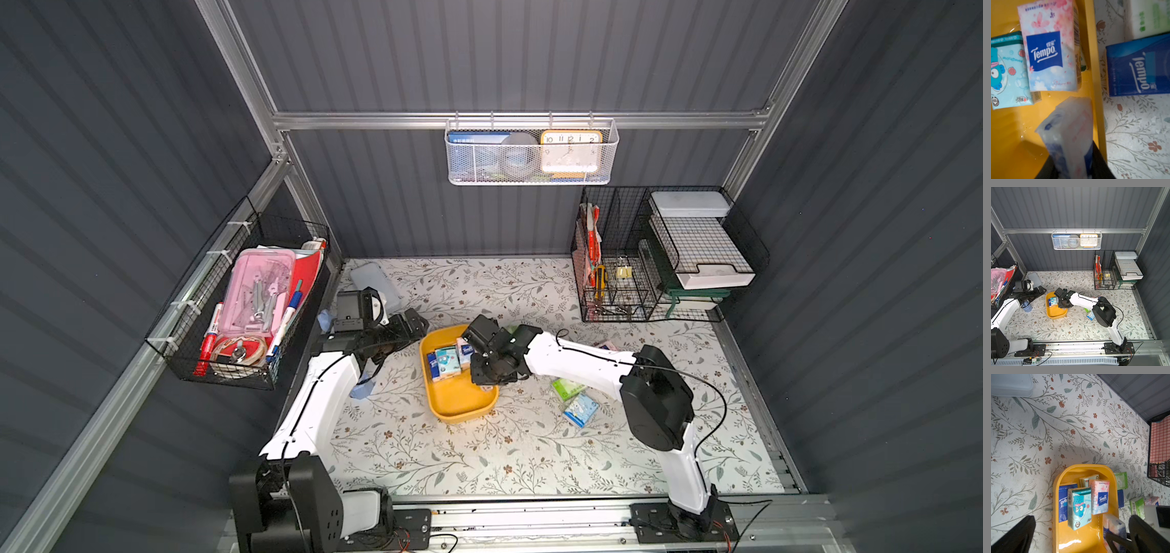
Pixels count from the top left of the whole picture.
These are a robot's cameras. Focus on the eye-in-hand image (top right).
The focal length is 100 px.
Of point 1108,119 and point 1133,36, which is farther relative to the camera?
point 1108,119

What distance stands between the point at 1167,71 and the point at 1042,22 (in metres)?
0.12

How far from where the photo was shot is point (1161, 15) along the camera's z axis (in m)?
0.09

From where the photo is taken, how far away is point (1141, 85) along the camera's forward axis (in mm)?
103

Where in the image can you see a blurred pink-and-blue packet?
(1070,131)

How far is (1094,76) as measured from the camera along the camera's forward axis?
77mm

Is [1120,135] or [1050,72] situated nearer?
[1050,72]

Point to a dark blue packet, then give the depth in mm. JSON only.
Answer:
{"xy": [1149, 63], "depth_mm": 99}

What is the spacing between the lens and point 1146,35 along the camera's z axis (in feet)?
0.32

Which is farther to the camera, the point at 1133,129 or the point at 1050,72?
the point at 1133,129

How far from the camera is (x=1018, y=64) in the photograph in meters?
0.10

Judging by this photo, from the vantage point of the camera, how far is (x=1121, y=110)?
0.14 meters

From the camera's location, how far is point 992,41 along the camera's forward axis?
9.9cm

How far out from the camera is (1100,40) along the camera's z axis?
0.13 meters

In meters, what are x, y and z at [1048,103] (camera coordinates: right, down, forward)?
(-0.051, 0.020, 0.157)

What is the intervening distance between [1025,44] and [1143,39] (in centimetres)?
11.1

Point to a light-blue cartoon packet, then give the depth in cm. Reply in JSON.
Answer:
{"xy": [1005, 73], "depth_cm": 10.3}

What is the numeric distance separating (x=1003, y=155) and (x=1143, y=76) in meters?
0.20

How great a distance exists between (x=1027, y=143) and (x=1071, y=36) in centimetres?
18.4

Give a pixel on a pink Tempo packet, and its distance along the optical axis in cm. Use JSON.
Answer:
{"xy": [1051, 49], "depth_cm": 8.6}

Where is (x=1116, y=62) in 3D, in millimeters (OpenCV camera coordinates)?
(37, -26, 105)
